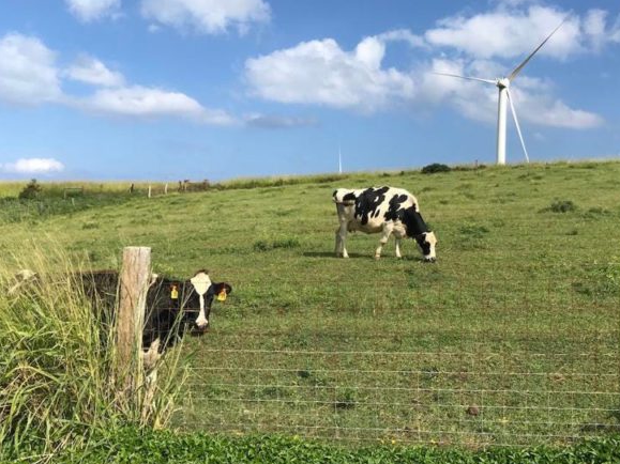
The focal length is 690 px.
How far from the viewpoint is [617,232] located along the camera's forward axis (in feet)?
64.2

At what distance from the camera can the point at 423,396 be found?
797 centimetres

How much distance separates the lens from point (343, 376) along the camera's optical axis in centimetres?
874

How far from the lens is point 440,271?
15827mm

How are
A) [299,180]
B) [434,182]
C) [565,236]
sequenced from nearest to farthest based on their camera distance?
1. [565,236]
2. [434,182]
3. [299,180]

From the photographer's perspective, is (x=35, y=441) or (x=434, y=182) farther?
(x=434, y=182)

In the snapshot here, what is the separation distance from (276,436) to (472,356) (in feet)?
12.8

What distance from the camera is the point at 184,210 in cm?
3518

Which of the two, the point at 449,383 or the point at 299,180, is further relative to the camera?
the point at 299,180

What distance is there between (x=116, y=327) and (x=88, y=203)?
41.4 m

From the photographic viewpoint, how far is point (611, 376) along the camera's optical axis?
836 cm

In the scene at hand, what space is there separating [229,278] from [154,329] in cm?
759

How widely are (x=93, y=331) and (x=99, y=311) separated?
0.23 m

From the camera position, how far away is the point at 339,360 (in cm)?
938

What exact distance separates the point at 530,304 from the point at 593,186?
22.0 metres

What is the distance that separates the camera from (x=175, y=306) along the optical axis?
356 inches

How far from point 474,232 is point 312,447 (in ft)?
51.2

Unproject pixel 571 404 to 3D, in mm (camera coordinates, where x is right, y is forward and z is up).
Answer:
(2892, 7643, -1912)

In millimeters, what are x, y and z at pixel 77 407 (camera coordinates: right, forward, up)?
(-2056, 6204, -1557)

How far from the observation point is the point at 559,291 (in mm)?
12933

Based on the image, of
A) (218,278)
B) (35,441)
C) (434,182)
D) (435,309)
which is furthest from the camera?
(434,182)

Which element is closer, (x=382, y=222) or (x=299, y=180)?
(x=382, y=222)

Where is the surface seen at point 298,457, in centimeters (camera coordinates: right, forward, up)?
(-10, 592, -191)
